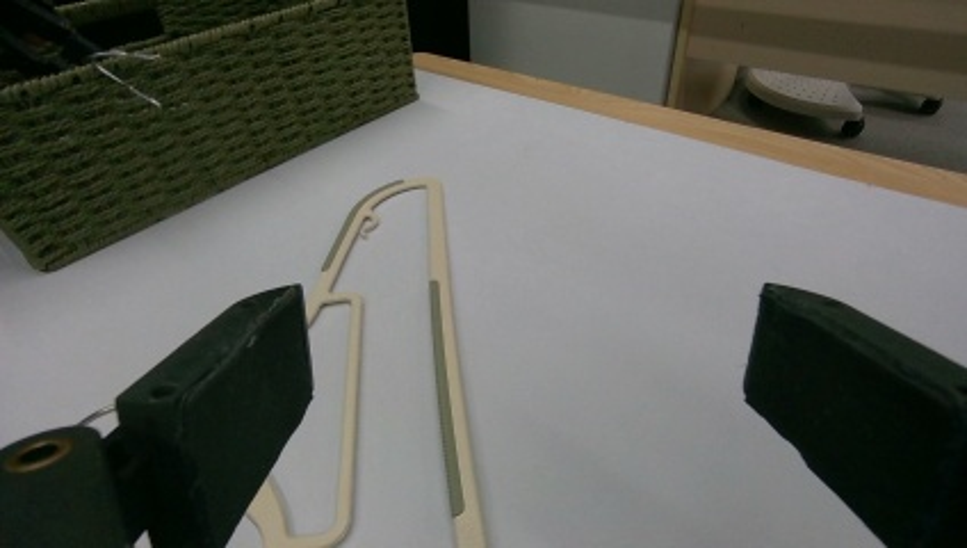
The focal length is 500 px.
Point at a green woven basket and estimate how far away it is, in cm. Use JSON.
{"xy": [270, 83], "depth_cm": 42.2}
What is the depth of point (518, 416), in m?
0.242
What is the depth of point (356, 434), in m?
0.241
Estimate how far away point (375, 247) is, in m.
0.353
